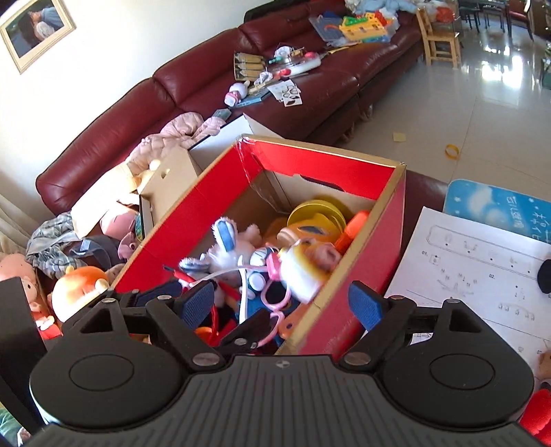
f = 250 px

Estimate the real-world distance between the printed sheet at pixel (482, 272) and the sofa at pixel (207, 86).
151.3 centimeters
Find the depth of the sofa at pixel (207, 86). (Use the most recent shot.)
Around 129.7 centimeters.
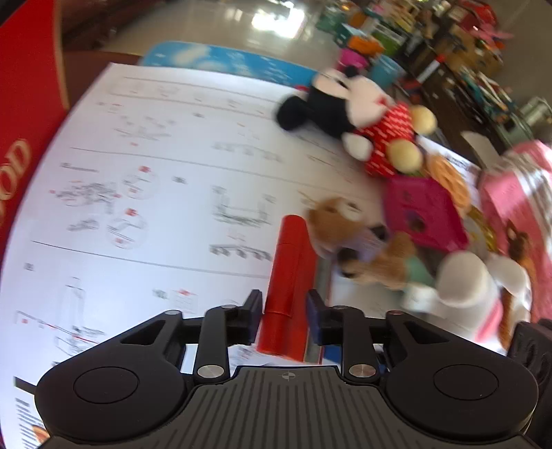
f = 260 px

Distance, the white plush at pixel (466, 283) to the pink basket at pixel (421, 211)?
I get 14.1 centimeters.
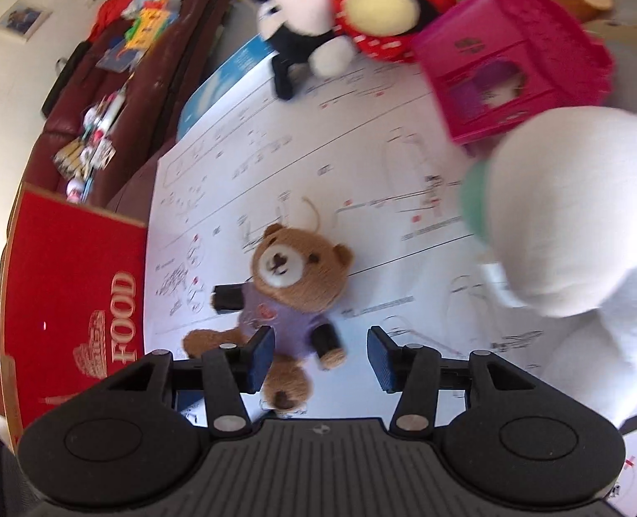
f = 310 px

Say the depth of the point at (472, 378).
Depth: 7.4 centimeters.
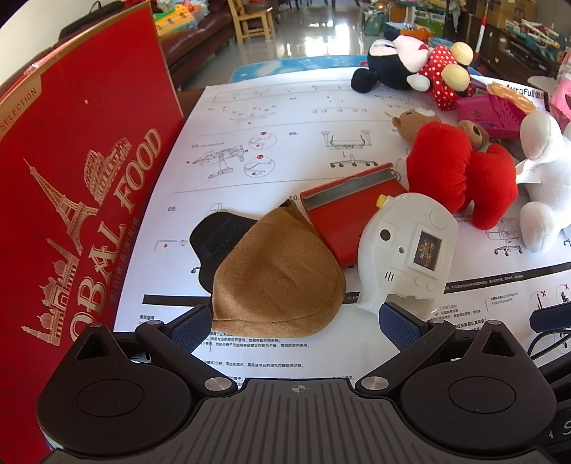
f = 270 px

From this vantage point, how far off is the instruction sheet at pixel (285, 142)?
Maybe 30.5 centimeters.
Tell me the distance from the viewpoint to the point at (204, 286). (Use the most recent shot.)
Close to 21.3 centimeters.
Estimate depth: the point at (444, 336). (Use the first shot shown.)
The point at (444, 336) sits about 6.0 centimeters away.
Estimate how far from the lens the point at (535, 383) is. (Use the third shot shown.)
It's 6.1 centimeters away.
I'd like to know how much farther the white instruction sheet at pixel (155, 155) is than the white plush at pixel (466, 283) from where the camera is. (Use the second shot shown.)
The gap is 4.3 centimeters.
